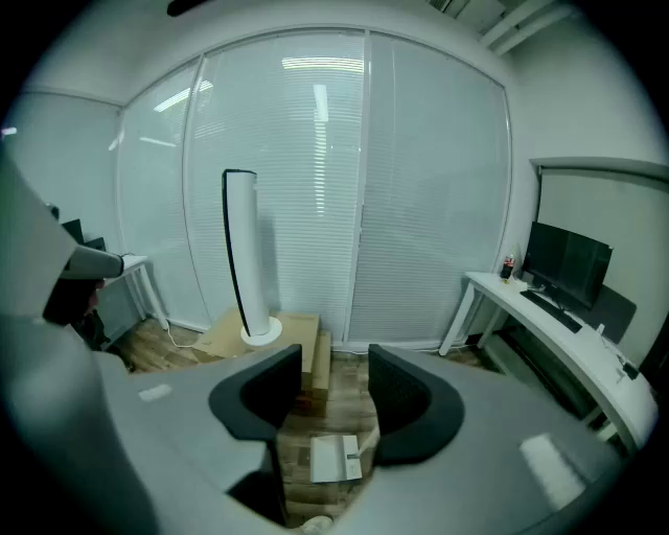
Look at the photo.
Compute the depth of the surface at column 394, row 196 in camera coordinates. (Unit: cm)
81.9 cm
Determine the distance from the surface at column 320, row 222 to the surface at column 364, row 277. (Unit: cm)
43.7 cm
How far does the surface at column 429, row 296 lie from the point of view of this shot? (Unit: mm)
1057 mm
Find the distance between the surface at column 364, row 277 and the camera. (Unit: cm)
100.1 cm
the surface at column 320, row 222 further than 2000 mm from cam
No
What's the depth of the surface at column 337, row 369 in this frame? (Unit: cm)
105.8 cm
